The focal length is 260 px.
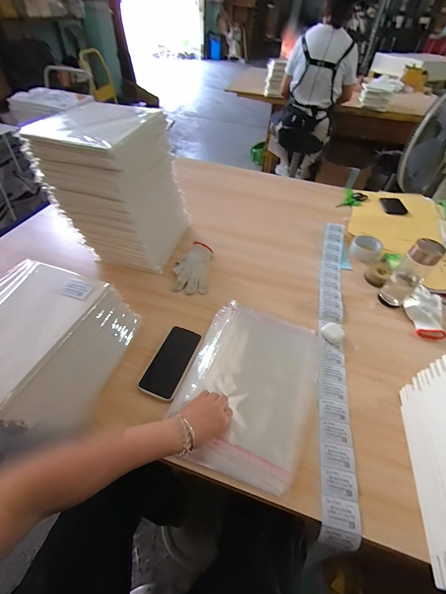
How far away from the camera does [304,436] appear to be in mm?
489

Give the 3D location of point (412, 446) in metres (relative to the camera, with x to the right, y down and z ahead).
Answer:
(0.339, 0.267, 0.470)

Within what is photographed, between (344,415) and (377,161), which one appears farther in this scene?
(377,161)

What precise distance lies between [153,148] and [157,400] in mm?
543

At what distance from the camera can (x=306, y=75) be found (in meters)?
1.422

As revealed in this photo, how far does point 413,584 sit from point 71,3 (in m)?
3.371

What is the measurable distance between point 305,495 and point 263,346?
11.16 inches

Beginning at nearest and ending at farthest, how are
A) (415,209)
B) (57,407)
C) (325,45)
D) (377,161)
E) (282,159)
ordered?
(57,407) → (415,209) → (325,45) → (377,161) → (282,159)

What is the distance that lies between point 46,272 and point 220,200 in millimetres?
725

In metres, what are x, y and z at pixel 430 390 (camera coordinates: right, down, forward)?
(0.353, 0.159, 0.448)

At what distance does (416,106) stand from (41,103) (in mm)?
2301

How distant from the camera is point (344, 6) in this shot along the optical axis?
3.936ft

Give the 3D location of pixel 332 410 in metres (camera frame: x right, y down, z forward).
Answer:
(0.217, 0.226, 0.522)

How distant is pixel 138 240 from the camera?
2.124 feet

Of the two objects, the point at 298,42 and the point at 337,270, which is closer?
the point at 337,270

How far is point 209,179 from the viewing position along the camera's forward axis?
3.685 feet

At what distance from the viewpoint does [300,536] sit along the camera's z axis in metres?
0.450

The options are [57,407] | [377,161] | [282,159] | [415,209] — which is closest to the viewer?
[57,407]

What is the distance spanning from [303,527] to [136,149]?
0.766 m

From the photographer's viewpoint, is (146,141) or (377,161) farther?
(377,161)

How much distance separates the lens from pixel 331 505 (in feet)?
1.386

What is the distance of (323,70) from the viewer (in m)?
1.383

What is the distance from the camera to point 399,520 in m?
0.419
